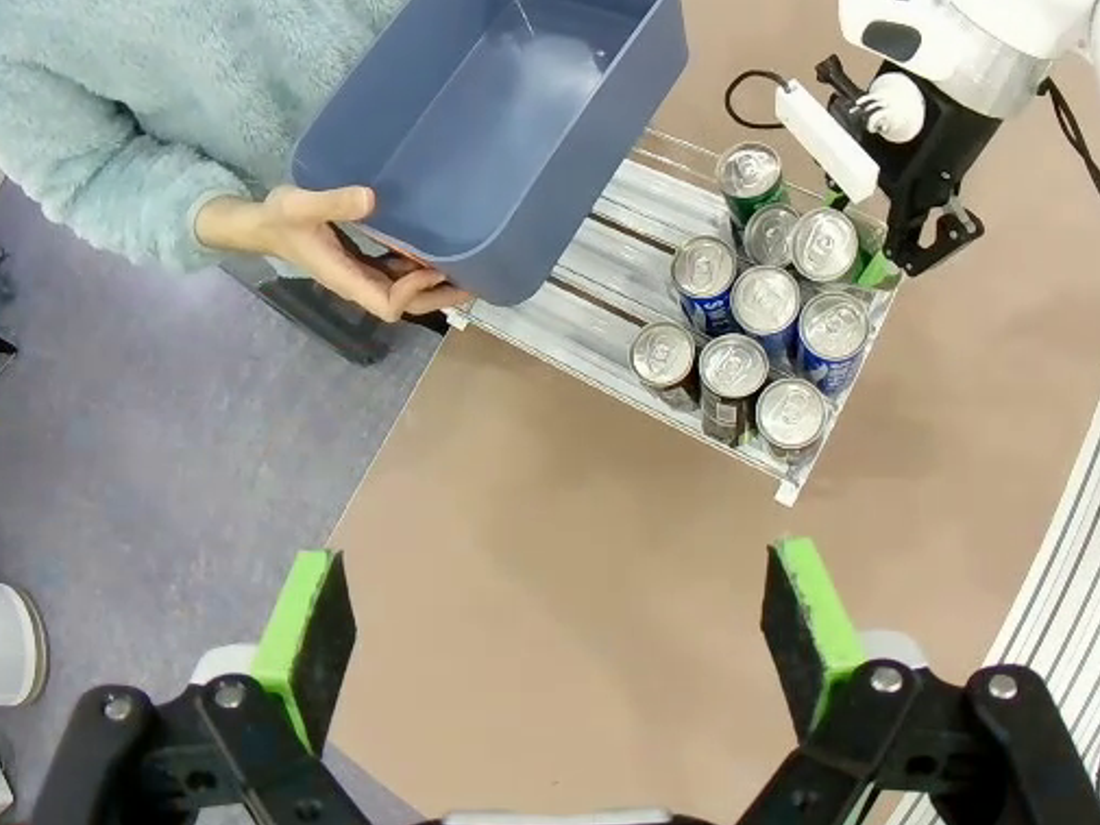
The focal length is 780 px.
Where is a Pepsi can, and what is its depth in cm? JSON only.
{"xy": [702, 266], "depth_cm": 58.5}
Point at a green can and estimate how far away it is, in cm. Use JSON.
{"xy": [752, 168], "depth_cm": 52.1}
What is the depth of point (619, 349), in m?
0.727
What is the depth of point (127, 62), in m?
0.512
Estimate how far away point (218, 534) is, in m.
1.814
